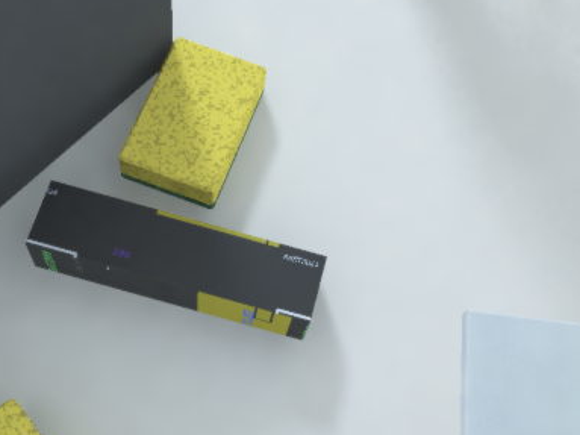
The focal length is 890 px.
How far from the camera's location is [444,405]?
0.56m

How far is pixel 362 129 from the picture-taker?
0.64m

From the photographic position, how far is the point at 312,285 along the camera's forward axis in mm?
540

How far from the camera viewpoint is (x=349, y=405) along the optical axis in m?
0.55

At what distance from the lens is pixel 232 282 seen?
1.757ft

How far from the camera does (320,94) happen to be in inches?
25.30

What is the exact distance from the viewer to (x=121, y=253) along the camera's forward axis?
536 millimetres

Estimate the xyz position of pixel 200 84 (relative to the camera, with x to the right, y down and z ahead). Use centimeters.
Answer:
(-6.0, -8.9, 60.2)

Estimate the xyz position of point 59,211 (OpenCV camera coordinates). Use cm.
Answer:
(-14.0, -0.4, 54.2)

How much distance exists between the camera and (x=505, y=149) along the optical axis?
2.101 ft

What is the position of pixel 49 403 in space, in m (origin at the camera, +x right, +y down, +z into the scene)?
(-0.145, 0.112, 0.533)

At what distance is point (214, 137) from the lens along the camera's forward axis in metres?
0.59
